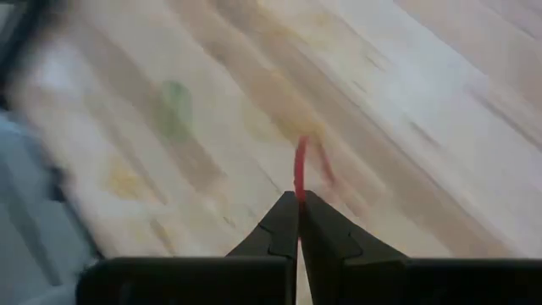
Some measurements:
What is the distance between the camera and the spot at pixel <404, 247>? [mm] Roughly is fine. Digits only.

269

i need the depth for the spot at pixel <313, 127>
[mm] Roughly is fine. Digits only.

302

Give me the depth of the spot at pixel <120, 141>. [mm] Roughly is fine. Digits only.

400

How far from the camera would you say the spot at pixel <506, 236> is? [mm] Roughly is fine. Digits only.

241

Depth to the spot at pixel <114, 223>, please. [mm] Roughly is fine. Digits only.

403

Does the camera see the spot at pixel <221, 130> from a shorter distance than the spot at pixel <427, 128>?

No.

